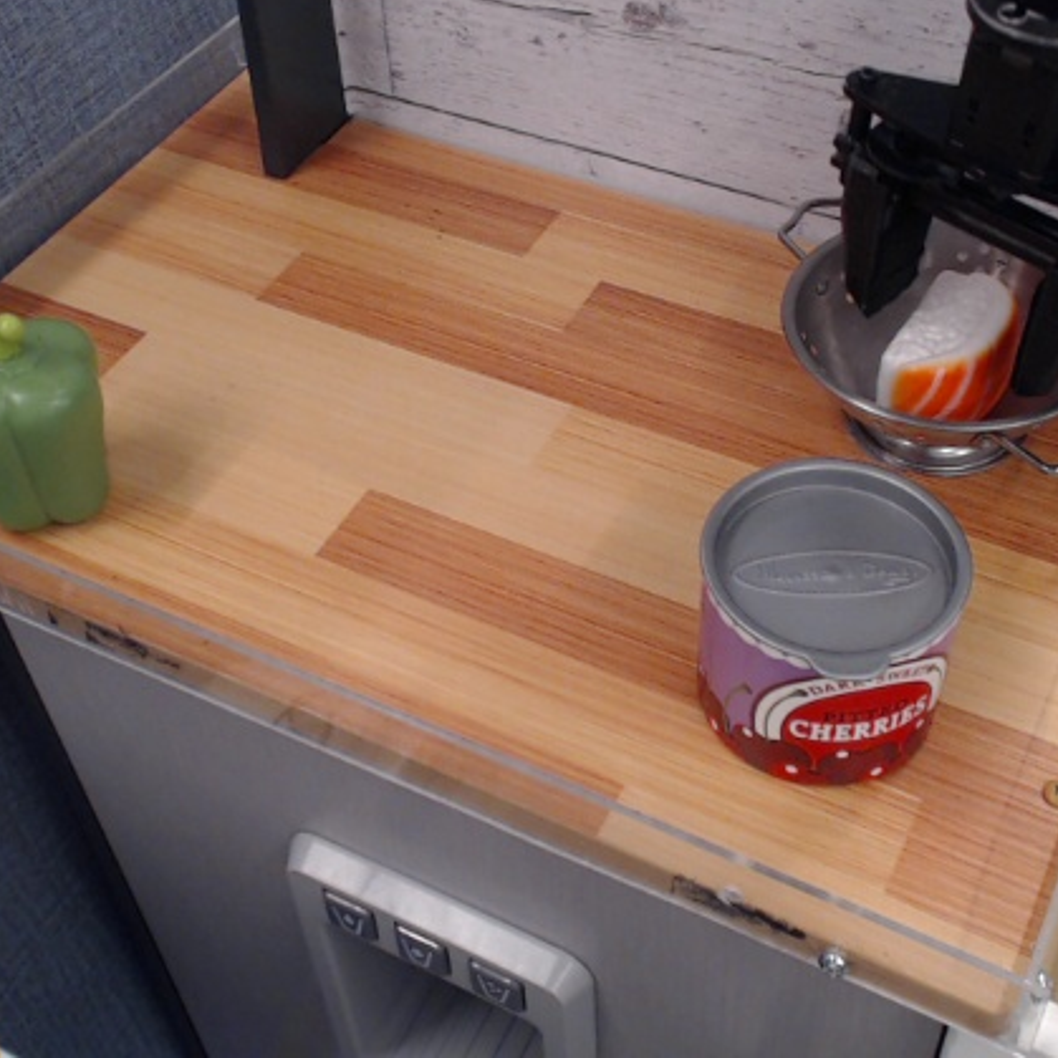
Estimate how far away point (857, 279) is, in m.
0.45
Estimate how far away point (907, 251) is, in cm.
45.7
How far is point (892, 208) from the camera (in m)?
0.43
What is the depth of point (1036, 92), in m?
0.38
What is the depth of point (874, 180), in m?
0.42
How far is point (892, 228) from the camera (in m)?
0.44
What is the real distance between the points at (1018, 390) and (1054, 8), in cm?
11.3
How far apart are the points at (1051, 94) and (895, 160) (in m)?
0.06
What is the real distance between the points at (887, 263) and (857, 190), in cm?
2.9
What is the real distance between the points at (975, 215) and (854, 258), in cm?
4.0
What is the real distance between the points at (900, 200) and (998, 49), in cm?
5.9
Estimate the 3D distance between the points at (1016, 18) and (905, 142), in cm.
6.5
